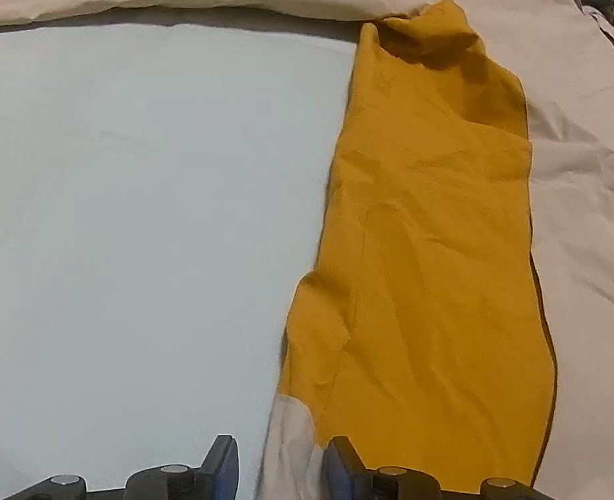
Seen from the camera, of the spot at [542, 66] and the spot at [448, 192] the further one is the spot at [542, 66].
Measured point to point, the spot at [448, 192] and the spot at [205, 309] are 5.6in apart.
Depth-wise, of the spot at [1, 312] and the spot at [609, 78], the nearer is the spot at [1, 312].
From the lens, the spot at [299, 441] is about 6.7in away.
The spot at [206, 115] lies at roughly 10.6in from the camera.
From where the picture was taken, the spot at [205, 309] is about 7.7in away.
